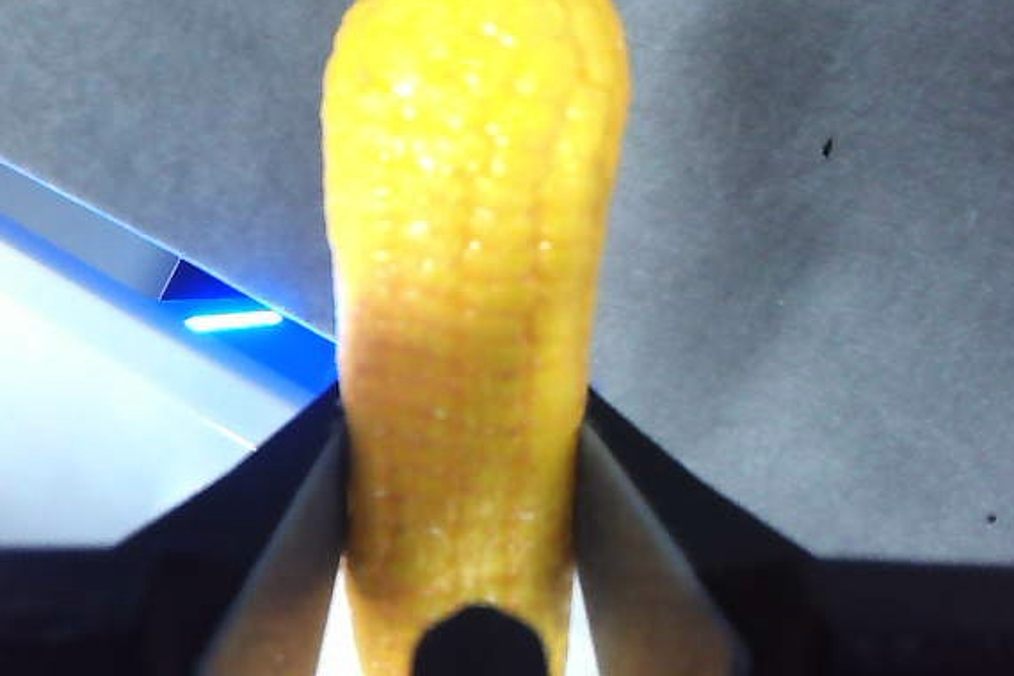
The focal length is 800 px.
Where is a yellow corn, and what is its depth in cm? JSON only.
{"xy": [477, 75], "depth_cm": 9.3}
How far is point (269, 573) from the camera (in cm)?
8.4
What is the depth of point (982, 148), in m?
0.25
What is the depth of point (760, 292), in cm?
26.1
